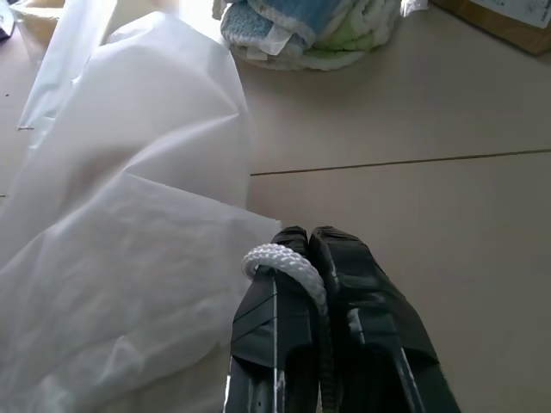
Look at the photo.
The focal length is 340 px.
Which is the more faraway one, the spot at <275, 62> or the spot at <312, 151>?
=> The spot at <275, 62>
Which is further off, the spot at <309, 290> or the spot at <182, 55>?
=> The spot at <182, 55>
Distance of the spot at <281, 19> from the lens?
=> 25.0 cm
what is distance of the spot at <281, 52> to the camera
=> 28.3 cm
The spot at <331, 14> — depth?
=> 25.5 cm
